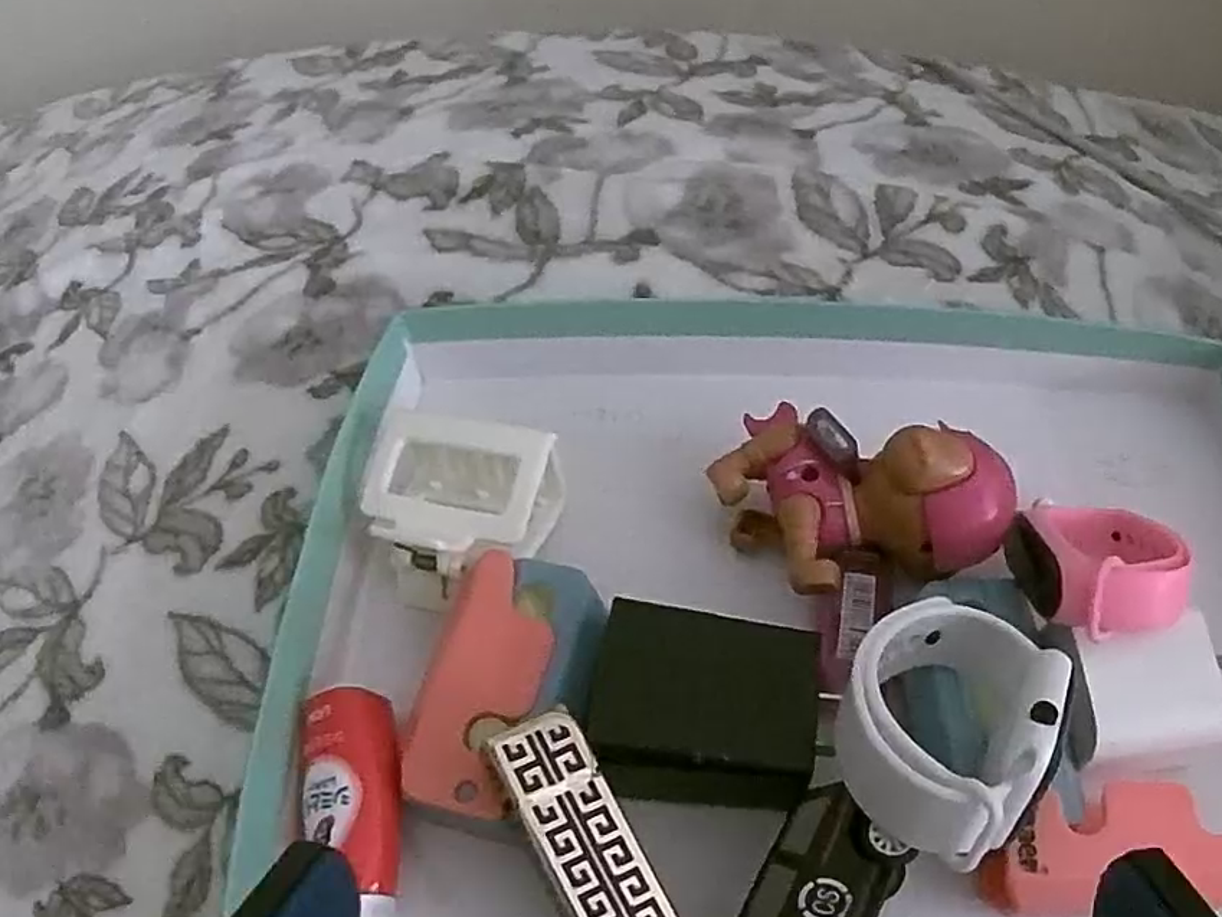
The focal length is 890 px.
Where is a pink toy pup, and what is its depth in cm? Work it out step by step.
Location: (930, 507)
Opposite edges: (713, 485), (1006, 529)
Size in the image = √((1006 - 713)² + (529 - 485)²) = 296 px
Real size ≈ 7.7 cm
Distance from the camera = focal length · real size / size in the image = 890 · 7.7 / 296 = 23.2 cm
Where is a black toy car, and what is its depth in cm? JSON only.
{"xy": [826, 878], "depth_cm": 17.3}
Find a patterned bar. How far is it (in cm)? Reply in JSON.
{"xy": [618, 910], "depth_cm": 17.5}
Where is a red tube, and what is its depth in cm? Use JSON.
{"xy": [346, 812], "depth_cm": 18.8}
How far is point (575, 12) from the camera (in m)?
0.479
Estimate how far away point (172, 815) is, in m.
0.207
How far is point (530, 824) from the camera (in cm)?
17.6
